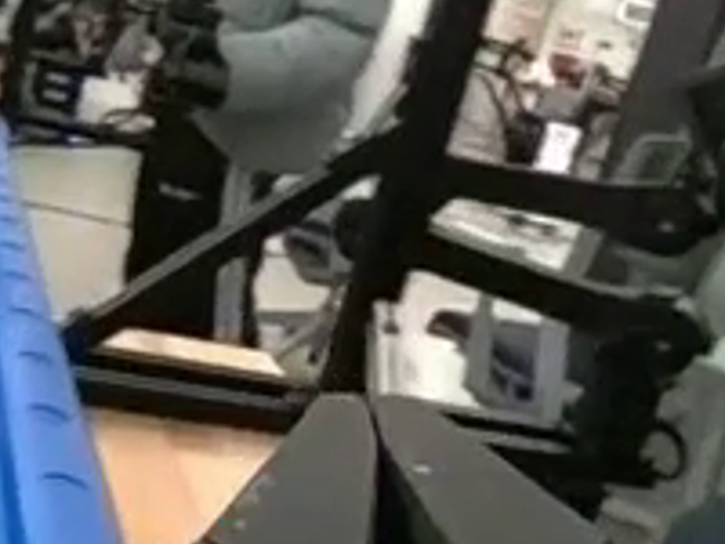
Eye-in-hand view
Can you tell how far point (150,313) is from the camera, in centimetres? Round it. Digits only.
79
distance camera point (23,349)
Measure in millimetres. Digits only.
271
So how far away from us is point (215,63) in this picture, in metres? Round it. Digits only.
2.01
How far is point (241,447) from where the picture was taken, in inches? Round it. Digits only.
31
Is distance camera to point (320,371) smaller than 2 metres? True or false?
true
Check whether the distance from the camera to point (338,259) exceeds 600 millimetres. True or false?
true
